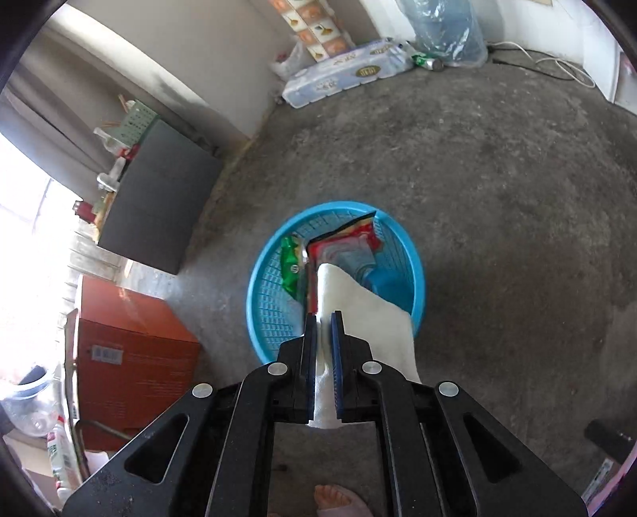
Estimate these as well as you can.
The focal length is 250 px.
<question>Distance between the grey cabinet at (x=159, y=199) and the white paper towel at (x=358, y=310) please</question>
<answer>0.967 m</answer>
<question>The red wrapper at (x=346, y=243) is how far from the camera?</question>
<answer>0.280 m</answer>
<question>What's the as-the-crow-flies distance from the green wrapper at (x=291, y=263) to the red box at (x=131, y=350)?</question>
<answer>0.600 m</answer>
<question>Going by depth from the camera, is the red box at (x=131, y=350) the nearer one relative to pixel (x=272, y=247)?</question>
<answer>no</answer>
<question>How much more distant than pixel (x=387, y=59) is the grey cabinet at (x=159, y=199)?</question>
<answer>0.177 m</answer>
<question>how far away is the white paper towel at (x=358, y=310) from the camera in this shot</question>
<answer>0.136 m</answer>
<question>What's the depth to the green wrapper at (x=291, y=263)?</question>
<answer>0.281 m</answer>
